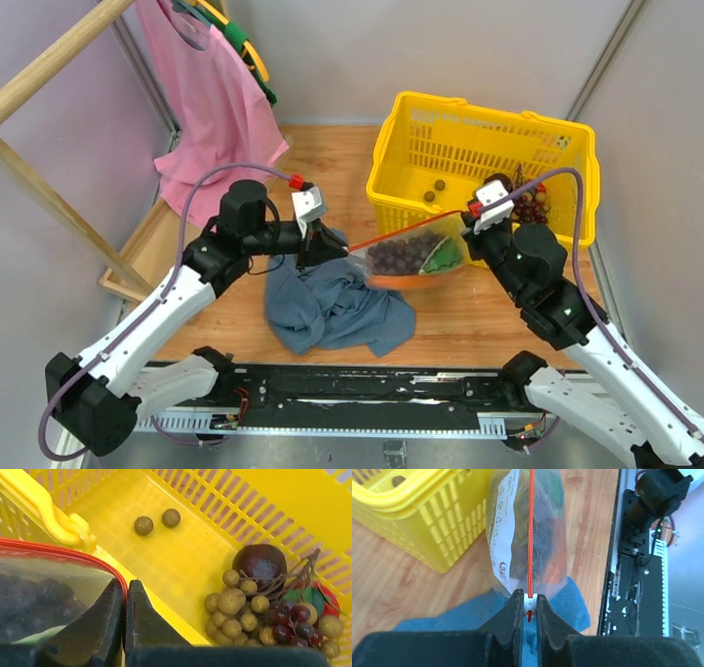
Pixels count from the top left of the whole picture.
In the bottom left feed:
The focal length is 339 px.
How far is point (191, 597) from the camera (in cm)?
46.8
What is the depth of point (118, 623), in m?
0.097
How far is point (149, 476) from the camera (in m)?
0.550
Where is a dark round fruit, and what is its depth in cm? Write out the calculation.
Position in the image: (261, 564)
Opposite edges: (240, 550), (285, 573)
Apparent span = √((285 − 240)² + (573 − 550)²) = 51 px
Physical span ≈ 6.6 cm
Distance = focal length × physical span ÷ apparent span = 339 × 6.6 ÷ 51 = 43.9 cm
